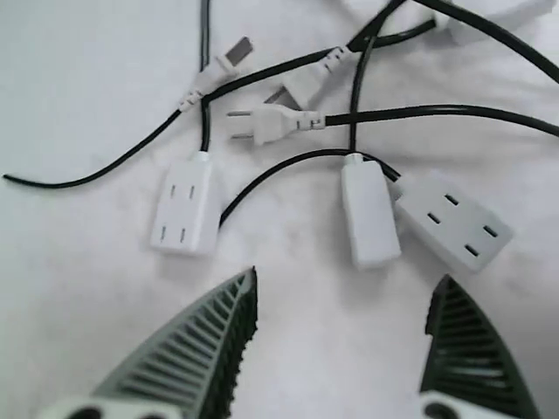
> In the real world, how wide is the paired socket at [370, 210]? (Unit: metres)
about 0.020 m
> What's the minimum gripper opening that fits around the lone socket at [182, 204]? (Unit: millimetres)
about 31 mm
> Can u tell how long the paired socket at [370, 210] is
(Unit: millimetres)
about 52 mm
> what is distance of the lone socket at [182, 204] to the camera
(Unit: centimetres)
about 18.8 cm
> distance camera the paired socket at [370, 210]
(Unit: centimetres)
about 17.6 cm
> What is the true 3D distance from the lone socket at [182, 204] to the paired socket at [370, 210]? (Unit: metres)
about 0.087 m
